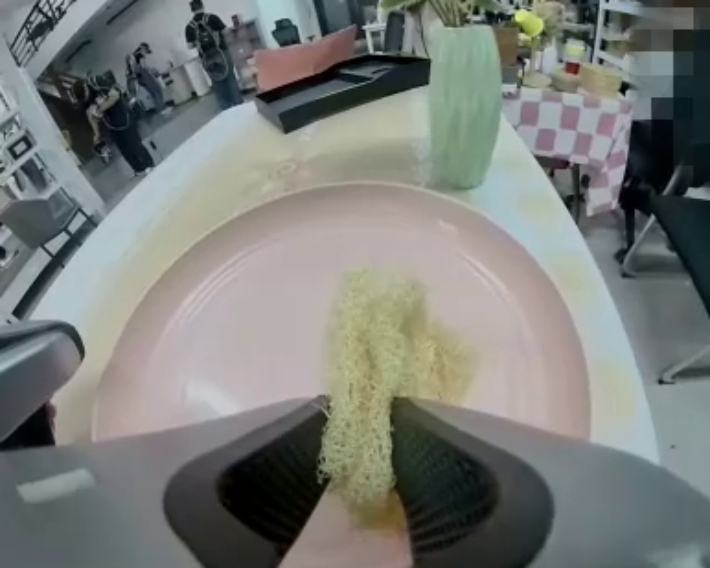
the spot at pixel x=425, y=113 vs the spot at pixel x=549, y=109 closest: The spot at pixel x=425, y=113.
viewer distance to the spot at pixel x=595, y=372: 11.3 cm.
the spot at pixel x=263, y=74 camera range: 131.4 cm.
